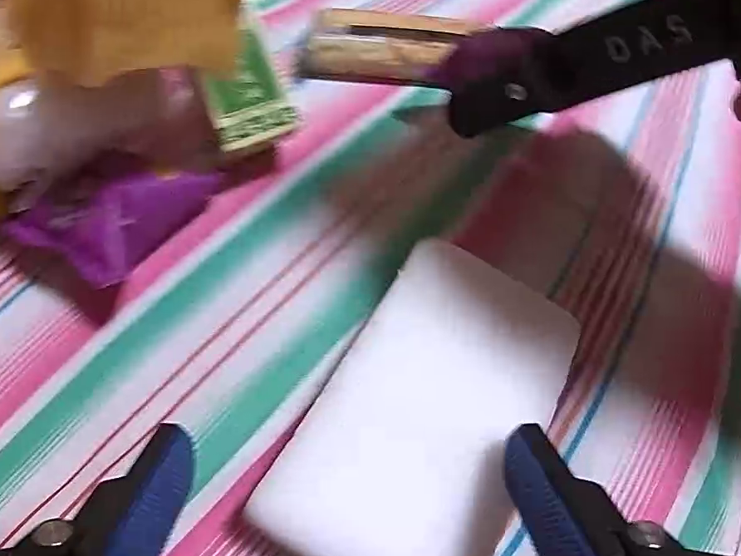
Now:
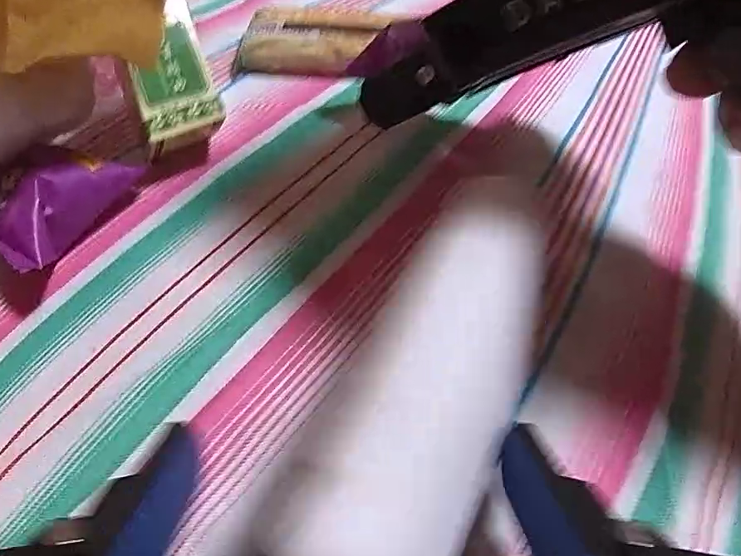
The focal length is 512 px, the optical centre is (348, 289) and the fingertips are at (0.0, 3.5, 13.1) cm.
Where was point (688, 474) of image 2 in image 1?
[734, 483]
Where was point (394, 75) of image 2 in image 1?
[481, 89]
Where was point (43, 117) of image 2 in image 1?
[112, 126]
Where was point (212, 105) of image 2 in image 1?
[288, 114]
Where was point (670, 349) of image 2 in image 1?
[721, 363]
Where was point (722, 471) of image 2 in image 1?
out of view
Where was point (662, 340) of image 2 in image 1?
[714, 354]
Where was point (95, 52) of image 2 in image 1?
[172, 64]
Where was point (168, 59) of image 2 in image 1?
[242, 68]
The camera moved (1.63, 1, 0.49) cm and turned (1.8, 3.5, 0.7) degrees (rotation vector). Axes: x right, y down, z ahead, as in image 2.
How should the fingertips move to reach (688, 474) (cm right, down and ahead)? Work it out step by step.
Match in image 1: (734, 483)
Lens distortion: too large to triangulate
Depth by eye ≈ 13.2 cm
Right of the camera ≈ 11.1 cm
Down from the camera ≈ 6.1 cm
Offset = (right, down, depth) − fingertips = (11.1, 6.1, 13.2) − (0.0, 3.5, 13.1) = (11.1, 2.6, 0.1) cm
Between the fingers? no
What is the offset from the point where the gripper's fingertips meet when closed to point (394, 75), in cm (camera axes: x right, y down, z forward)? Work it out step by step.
Match in image 1: (481, 89)
Lens distortion: too large to triangulate
Depth by eye ≈ 15.5 cm
Right of the camera ≈ 1.5 cm
Down from the camera ≈ -6.9 cm
Offset = (right, down, depth) − fingertips = (1.5, -6.9, 15.5) − (0.0, 3.5, 13.1) = (1.5, -10.4, 2.4) cm
Between the fingers? no
